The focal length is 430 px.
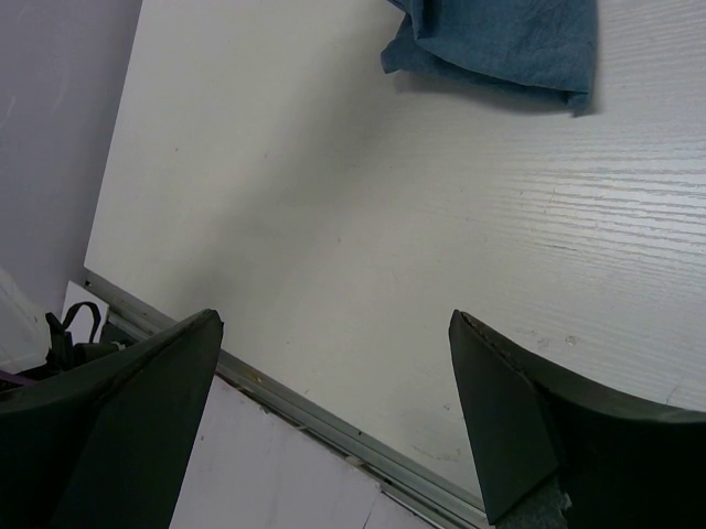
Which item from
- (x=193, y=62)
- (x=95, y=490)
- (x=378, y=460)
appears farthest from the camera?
(x=193, y=62)

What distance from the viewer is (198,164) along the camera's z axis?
52.3cm

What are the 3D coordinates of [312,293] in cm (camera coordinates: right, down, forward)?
(-3.4, 1.9, 36.4)

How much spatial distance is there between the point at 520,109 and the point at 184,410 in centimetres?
25.2

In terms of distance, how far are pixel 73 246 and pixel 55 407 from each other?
835mm

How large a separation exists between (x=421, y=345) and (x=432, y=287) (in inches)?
1.57

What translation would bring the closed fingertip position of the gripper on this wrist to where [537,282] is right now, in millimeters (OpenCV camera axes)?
(111, -10, 96)

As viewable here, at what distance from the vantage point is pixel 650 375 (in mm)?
206

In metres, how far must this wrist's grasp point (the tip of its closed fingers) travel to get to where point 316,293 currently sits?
0.214

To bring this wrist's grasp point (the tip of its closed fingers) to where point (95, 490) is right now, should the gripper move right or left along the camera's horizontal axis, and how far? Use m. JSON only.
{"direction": "left", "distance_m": 0.040}

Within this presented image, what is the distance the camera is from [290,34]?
432mm

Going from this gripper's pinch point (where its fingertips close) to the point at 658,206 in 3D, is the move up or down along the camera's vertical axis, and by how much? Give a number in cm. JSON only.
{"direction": "up", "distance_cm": 4.9}

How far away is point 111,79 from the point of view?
763 millimetres

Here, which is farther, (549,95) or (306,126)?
(306,126)

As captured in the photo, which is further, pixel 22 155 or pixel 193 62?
pixel 22 155

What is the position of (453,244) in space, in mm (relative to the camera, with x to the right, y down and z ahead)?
(66, -18, 284)

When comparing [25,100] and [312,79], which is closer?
[312,79]

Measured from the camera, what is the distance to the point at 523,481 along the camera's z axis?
0.087 meters

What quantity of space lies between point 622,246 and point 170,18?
2.263ft

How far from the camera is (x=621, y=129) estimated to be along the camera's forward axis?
0.746ft

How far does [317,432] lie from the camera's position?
34.1 cm

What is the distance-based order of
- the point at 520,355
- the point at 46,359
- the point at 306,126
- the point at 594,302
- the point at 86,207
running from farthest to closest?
the point at 86,207 → the point at 46,359 → the point at 306,126 → the point at 594,302 → the point at 520,355

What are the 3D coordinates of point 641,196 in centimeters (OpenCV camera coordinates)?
(14.7, -3.8, 21.8)

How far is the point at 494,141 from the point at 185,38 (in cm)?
51.2

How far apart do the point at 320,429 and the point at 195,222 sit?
295mm

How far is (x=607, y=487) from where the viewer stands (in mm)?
61

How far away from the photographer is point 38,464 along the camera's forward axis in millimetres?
63
